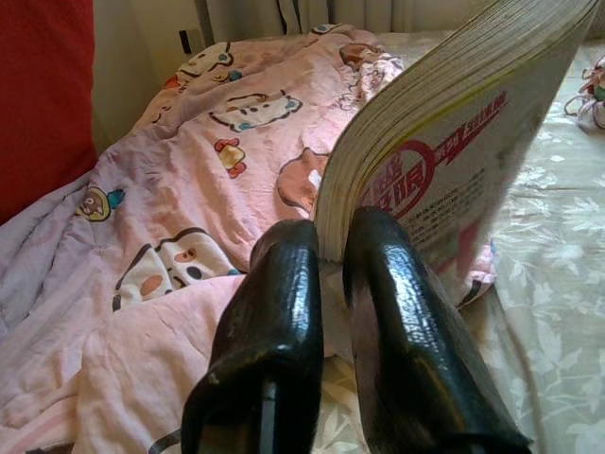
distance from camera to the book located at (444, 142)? That's 4.4 inches.
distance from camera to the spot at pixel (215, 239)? That's 22.1 inches.
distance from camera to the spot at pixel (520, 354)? That's 16.7 inches.
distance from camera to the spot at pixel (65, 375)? That's 16.4 inches.
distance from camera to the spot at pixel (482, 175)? That's 5.7 inches.
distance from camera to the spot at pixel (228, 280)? That's 16.8 inches.
